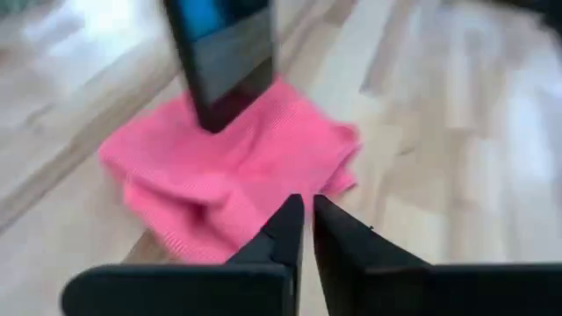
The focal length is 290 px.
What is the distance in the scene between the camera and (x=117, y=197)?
18.5 centimetres

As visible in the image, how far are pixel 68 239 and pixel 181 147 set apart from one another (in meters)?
0.085

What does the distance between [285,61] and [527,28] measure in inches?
15.32

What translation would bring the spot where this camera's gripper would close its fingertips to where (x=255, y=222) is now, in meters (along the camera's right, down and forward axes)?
(-0.026, 0.017, 0.054)

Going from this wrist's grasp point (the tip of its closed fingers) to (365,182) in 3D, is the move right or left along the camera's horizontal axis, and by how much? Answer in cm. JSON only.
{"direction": "right", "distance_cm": 5.5}

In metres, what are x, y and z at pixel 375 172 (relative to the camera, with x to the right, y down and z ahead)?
(0.075, 0.009, 0.229)

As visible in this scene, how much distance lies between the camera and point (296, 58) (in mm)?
309

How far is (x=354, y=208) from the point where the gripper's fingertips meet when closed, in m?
0.106

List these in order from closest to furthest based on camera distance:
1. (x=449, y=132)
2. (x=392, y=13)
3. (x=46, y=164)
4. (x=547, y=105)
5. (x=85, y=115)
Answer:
(x=46, y=164)
(x=85, y=115)
(x=449, y=132)
(x=547, y=105)
(x=392, y=13)

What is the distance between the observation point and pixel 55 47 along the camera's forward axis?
266 mm

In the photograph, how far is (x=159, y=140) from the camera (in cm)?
19.6

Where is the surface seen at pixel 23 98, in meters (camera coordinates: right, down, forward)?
(-0.206, -0.049, 0.223)

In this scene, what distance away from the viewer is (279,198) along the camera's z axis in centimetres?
18.3

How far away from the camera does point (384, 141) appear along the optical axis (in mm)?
252

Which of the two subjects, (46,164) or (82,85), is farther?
(82,85)

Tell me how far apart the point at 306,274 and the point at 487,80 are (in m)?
0.318

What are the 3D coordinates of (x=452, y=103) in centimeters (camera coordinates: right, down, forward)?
(17.9, -6.1, 29.7)

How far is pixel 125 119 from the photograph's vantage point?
22.5 cm

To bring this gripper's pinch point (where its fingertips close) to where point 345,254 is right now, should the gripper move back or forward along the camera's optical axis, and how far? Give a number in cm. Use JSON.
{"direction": "back", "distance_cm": 4.4}

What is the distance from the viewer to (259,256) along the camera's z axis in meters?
0.061

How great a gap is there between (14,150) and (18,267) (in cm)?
8.8

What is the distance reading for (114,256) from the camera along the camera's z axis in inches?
6.47

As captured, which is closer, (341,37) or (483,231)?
(483,231)

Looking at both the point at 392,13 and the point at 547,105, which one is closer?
the point at 547,105

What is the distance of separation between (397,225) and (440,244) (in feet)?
0.106

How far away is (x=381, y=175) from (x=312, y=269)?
98mm

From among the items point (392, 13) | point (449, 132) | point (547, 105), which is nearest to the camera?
point (449, 132)
